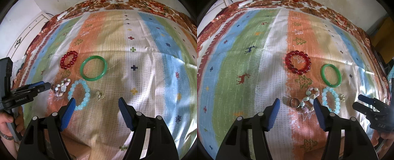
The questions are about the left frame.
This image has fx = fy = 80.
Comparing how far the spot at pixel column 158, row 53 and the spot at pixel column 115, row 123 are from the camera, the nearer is the spot at pixel column 115, row 123.
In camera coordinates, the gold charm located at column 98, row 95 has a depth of 16.2 centimetres.
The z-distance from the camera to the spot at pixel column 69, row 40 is 28.6 centimetres.
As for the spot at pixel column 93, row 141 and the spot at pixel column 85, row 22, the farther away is the spot at pixel column 85, row 22.
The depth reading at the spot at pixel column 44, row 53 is 32.5 centimetres.
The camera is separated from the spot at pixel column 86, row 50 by 22.8 centimetres.
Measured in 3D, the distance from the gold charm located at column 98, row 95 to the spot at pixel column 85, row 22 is 40.3 centimetres.
